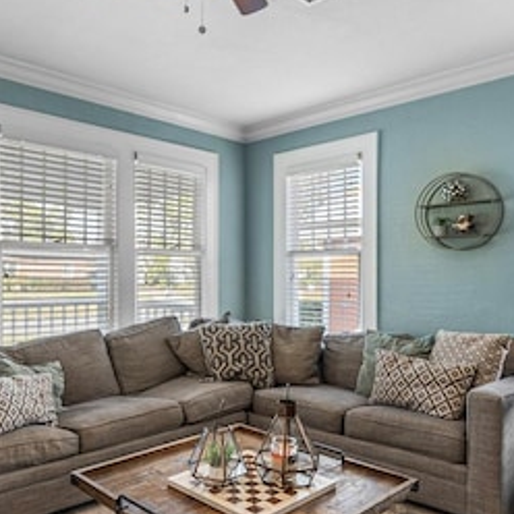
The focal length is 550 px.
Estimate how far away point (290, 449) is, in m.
2.119
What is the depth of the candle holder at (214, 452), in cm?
210.2
